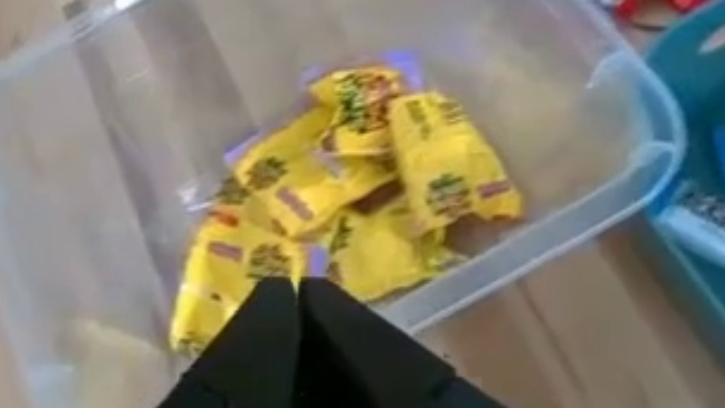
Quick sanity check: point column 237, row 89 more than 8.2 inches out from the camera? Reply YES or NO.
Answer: YES
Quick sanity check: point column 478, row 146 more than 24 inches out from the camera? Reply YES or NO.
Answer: NO
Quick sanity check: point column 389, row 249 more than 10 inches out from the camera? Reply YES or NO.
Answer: YES
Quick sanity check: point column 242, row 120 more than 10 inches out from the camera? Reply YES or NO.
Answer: YES
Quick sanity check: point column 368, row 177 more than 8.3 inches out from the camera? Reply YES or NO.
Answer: YES
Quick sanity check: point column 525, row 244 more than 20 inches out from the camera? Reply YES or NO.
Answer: NO
